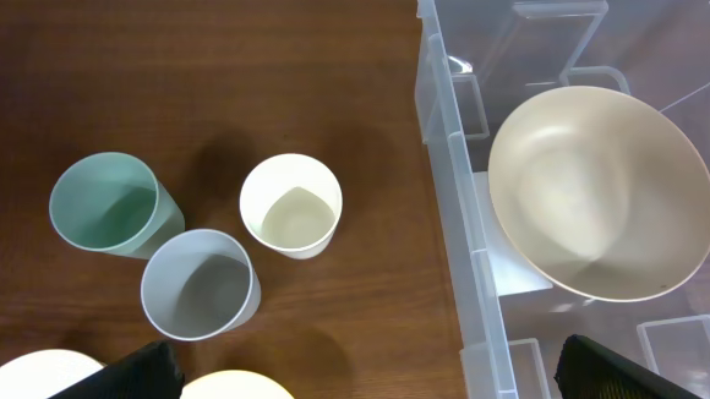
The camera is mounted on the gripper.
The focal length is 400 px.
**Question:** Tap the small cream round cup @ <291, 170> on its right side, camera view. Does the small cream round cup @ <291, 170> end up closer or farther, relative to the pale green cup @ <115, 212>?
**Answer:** closer

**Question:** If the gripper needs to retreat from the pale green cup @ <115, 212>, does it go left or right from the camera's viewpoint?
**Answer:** right

